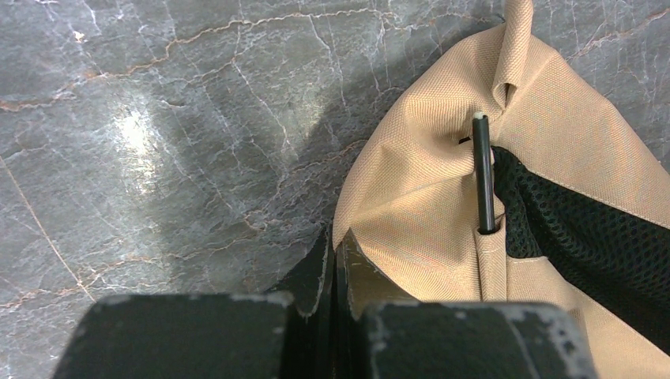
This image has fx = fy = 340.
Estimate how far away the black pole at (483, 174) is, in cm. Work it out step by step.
Actual size: about 5.1 cm
Endpoints: (479, 112), (487, 234)
Size in the image = sqrt((487 - 479)^2 + (234 - 112)^2) = 122 px
Distance = focal length * actual size / size in the image = 340 * 5.1 / 122 = 14.2 cm
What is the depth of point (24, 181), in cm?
10.6
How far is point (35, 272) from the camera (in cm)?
11.7
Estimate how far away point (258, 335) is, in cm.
3.1
